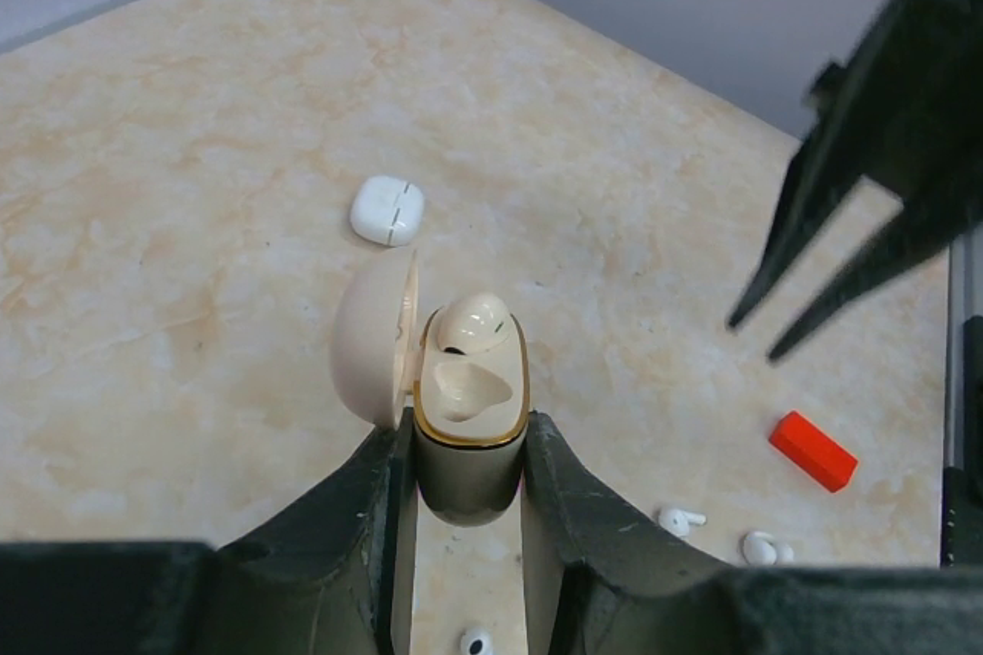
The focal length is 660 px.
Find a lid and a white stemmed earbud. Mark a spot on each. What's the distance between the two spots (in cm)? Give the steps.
Lid: at (377, 305), depth: about 12.0 cm
White stemmed earbud: at (476, 325), depth: about 12.9 cm
Difference in the image plane: about 1.8 cm
Depth difference = 12.9 - 12.0 = 0.9 cm
Total distance = sqrt(difference in the image plane^2 + depth difference^2) = sqrt(1.8^2 + 0.9^2) = 2.0 cm
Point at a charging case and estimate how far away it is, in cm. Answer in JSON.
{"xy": [391, 363], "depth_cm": 11.5}
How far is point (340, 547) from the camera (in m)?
0.075
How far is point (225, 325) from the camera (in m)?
0.376
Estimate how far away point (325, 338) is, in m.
0.387
